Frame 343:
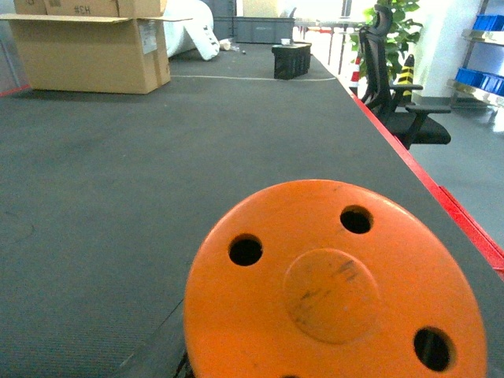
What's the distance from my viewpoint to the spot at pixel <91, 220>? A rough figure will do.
0.48m.
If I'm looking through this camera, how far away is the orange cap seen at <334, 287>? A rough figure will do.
0.07m.
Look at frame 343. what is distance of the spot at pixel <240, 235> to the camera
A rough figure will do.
0.08m.
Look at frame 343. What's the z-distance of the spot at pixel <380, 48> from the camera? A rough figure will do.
1.75m.
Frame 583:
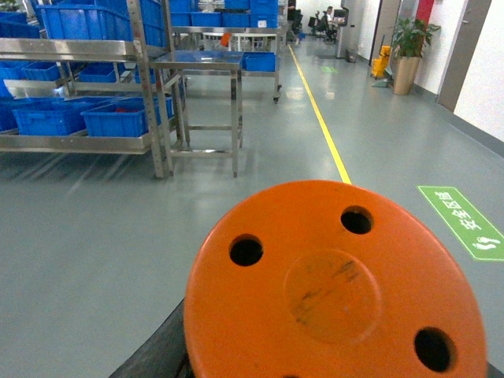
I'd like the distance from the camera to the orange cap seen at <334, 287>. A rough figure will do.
0.07m.
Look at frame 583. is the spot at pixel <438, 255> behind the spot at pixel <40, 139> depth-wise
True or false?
False.
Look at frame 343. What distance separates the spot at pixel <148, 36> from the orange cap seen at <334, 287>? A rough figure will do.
1.28m.
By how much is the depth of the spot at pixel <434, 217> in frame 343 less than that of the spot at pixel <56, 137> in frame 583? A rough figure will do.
1.46m.
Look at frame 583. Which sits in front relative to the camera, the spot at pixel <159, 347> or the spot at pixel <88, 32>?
The spot at pixel <159, 347>.
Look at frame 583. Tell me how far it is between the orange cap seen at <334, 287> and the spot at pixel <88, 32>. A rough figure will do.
2.06m.
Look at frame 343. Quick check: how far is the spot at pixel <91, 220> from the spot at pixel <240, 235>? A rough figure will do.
0.48m.
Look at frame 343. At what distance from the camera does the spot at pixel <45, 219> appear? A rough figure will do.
0.48m.
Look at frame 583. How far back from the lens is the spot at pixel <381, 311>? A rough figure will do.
0.07m.
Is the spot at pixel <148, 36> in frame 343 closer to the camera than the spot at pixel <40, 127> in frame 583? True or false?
True.
